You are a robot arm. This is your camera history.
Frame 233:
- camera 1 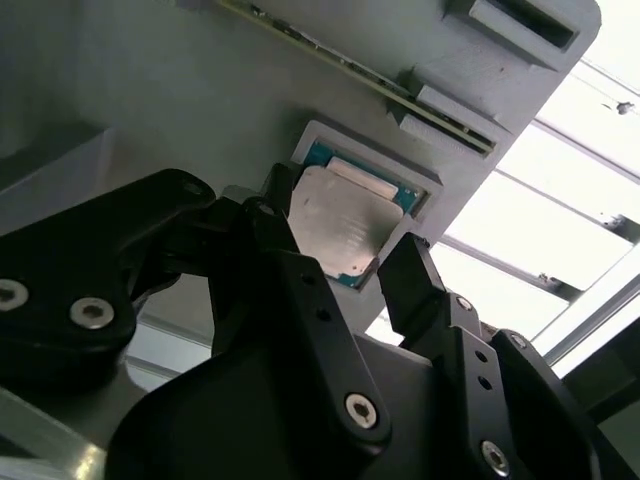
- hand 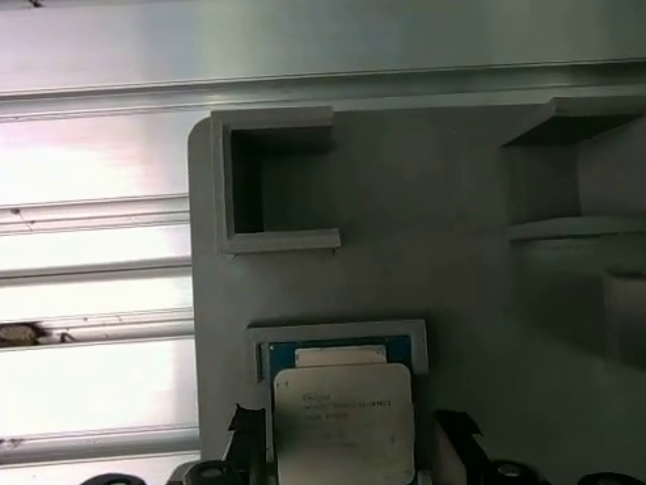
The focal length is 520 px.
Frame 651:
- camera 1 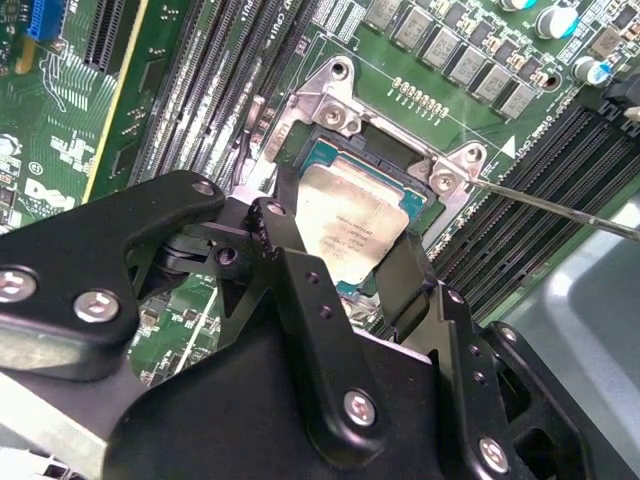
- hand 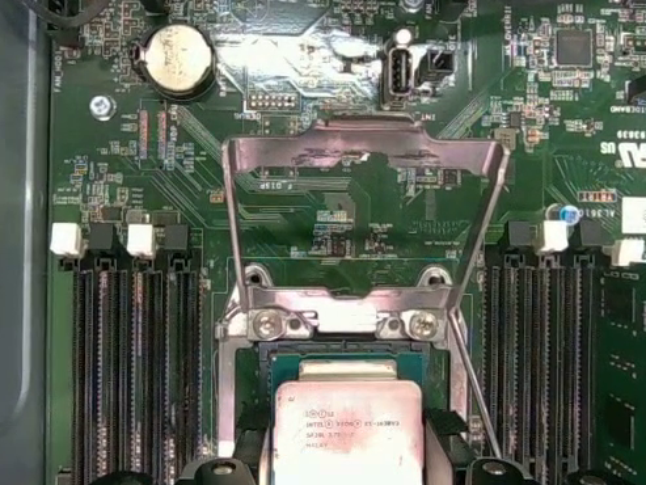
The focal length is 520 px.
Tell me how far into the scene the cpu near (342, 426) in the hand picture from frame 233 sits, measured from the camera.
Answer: Approximately 162 millimetres.
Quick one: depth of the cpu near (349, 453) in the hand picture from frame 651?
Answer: Approximately 148 millimetres.
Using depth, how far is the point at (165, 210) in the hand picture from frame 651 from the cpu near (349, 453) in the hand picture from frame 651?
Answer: Approximately 90 millimetres.
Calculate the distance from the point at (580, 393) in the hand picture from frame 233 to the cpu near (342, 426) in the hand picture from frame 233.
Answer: Approximately 85 millimetres.
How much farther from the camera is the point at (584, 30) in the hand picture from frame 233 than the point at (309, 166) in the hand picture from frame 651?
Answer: 25 millimetres.
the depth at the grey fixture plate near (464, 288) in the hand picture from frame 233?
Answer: Approximately 178 millimetres.
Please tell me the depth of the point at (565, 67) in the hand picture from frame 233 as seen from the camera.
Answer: Approximately 188 millimetres.
